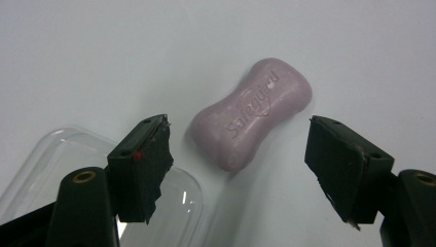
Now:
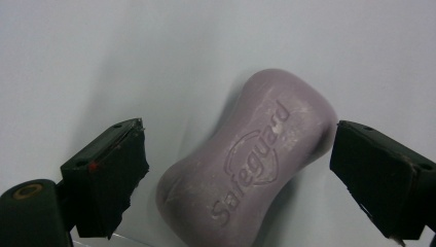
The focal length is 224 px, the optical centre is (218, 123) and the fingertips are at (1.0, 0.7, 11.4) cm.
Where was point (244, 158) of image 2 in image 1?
[249, 100]
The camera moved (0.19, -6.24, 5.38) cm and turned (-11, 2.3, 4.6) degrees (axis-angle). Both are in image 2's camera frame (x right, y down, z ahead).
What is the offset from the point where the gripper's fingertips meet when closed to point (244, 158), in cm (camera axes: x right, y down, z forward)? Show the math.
In image 1: (249, 100)
Lens distortion: small
Without the rotation = (249, 100) rotated by (11, -2.3, -4.6) degrees = (237, 53)
Parallax in y = 53 - 158 = -105 px
Pixels from centre = 53 - 123 = -70 px
Depth = (focal length * move down - pixels from centre * move ahead) / parallax = (224 * (-6.24) - (-70) * 5.38) / (-105) = (-1397.76 - (-376.6)) / (-105) = -1021.16 / (-105) = 9.7 cm
Right of the camera = (x - centre x) * depth / focal length = (244 - 218) * 9.7 / 224 = 1.1 cm
Down from the camera = (y - centre y) * depth / focal length = (158 - 123) * 9.7 / 224 = 1.5 cm
Offset = (right, down, depth) - fingertips = (1.1, 1.5, 9.7) - (1.0, 0.7, 11.4) = (0.1, 0.8, -1.7) cm
Would closing now pinch that exact spot? yes
